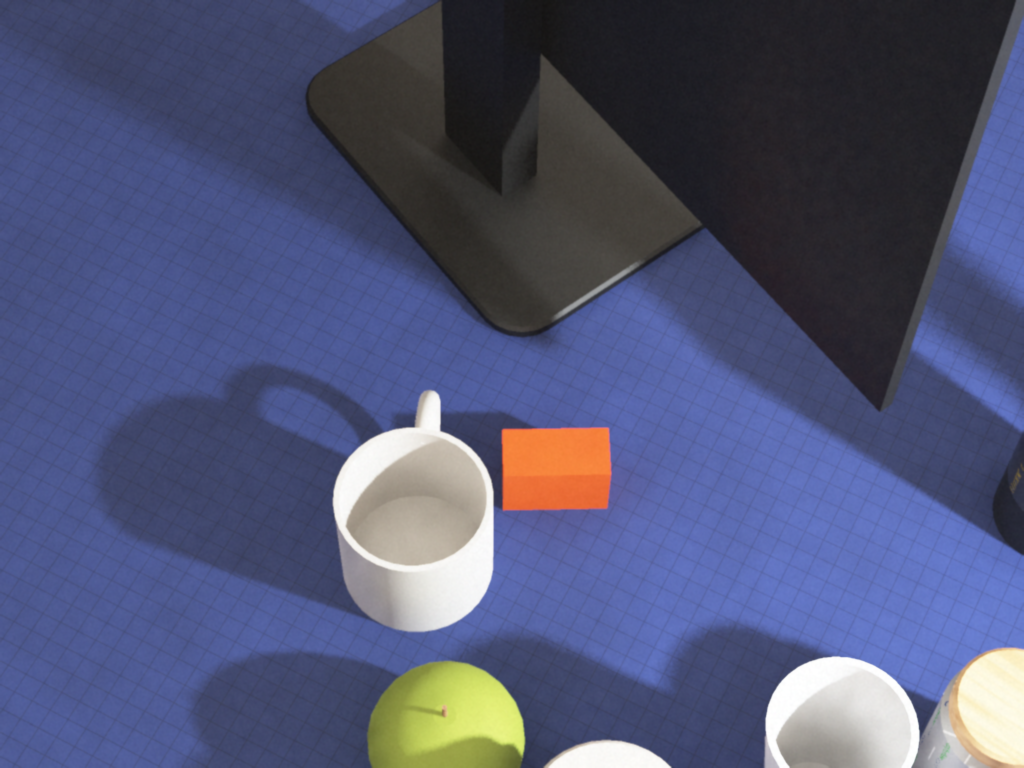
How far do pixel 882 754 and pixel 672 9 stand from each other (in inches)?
14.40

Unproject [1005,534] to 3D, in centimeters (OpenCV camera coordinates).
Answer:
(26.2, 8.0, 116.7)

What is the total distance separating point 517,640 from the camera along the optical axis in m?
1.141

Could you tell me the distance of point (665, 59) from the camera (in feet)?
3.458

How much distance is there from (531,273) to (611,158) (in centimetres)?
9.1

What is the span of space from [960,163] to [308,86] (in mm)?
520

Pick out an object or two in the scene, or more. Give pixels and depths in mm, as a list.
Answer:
- block (555, 468): 1144 mm

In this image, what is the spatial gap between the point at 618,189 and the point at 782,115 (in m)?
0.285

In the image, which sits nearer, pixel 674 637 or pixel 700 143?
pixel 700 143

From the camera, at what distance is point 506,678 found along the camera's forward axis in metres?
1.131

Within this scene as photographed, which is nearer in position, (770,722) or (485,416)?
(770,722)

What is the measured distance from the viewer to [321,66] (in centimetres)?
131.8

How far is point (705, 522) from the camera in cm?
117.5

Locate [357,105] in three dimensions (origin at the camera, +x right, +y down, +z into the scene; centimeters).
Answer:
(-9.1, -16.3, 129.2)

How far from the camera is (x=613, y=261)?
1.242m

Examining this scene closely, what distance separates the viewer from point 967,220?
1.269 meters

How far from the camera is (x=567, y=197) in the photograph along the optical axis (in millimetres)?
1262

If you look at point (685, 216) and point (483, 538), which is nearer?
point (483, 538)
